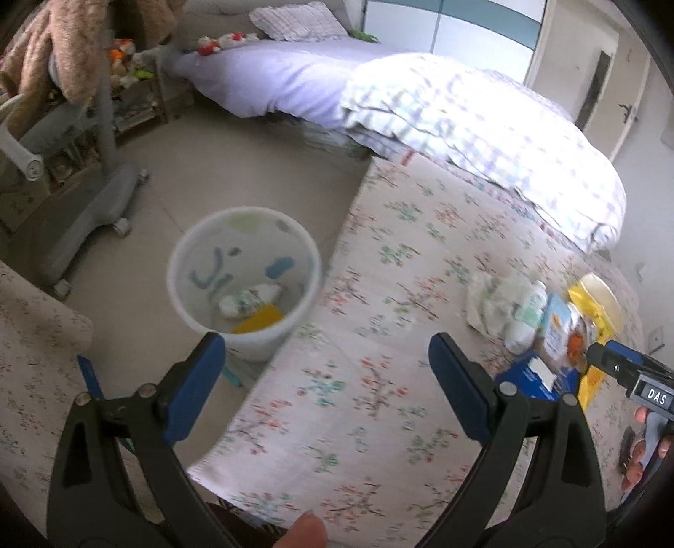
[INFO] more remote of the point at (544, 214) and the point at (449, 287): the point at (544, 214)
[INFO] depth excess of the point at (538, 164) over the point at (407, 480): 16.7cm
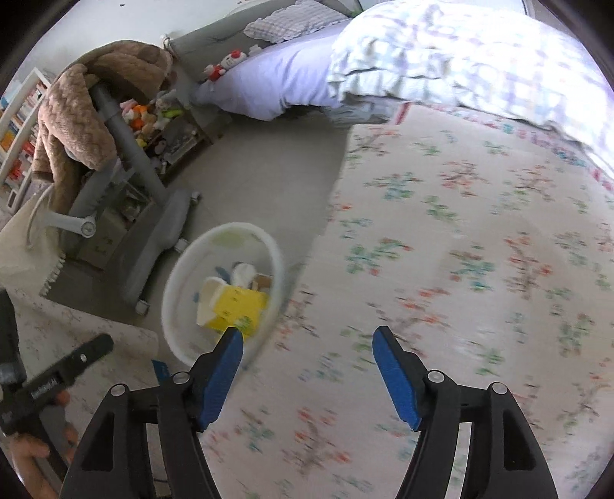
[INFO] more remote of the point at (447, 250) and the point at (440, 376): the point at (447, 250)
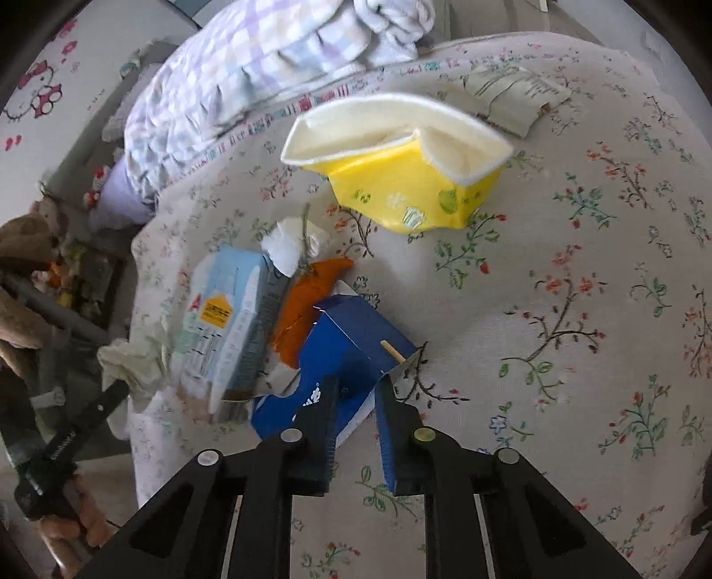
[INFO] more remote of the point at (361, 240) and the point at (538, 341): the point at (361, 240)
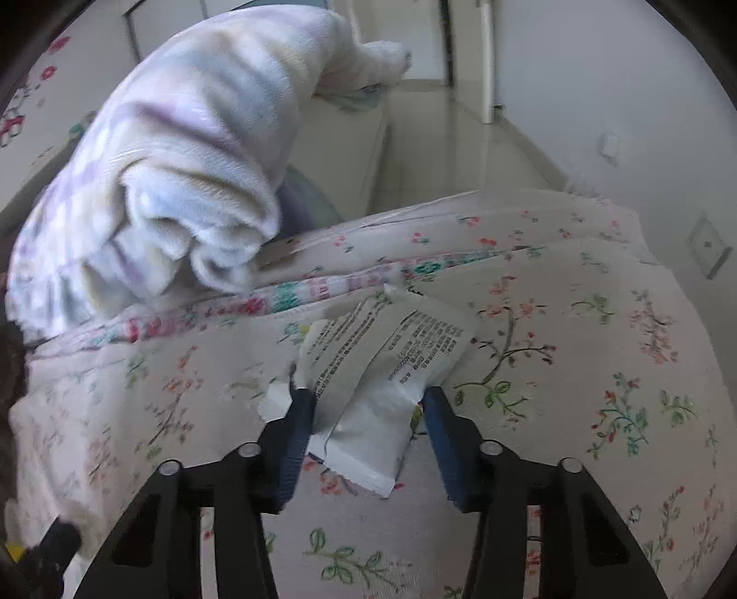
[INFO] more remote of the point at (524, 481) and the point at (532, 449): the point at (532, 449)
